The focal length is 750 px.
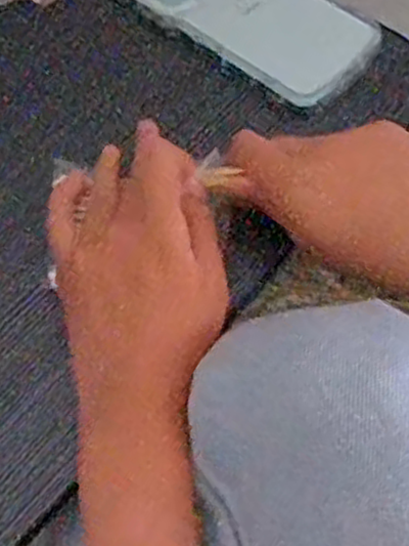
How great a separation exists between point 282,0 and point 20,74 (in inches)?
6.48

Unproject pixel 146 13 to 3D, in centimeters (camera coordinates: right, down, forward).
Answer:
(-3.5, -15.6, 44.7)

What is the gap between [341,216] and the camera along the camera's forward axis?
35.2 cm

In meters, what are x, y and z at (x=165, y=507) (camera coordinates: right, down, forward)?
(-0.016, 0.094, 0.300)

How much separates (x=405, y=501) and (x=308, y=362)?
58 millimetres

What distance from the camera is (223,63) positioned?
16.96 inches

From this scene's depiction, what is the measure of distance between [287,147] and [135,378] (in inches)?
5.26

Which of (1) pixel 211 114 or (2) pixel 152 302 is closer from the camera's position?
(2) pixel 152 302

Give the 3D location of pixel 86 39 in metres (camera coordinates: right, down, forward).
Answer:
(-0.073, -0.143, 0.455)

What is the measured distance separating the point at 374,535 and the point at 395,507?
1.2 centimetres

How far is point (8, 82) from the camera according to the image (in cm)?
45.4

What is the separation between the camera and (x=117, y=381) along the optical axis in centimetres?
31.7

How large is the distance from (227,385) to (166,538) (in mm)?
67

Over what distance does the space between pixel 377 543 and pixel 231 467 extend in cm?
5.9

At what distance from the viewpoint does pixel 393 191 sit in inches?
13.78

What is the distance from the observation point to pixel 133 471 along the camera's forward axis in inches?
12.06

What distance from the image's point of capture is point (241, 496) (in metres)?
0.282

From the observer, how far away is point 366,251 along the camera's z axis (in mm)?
350

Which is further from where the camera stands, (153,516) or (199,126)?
(199,126)

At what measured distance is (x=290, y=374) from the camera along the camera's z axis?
27.8cm

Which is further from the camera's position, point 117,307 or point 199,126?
point 199,126
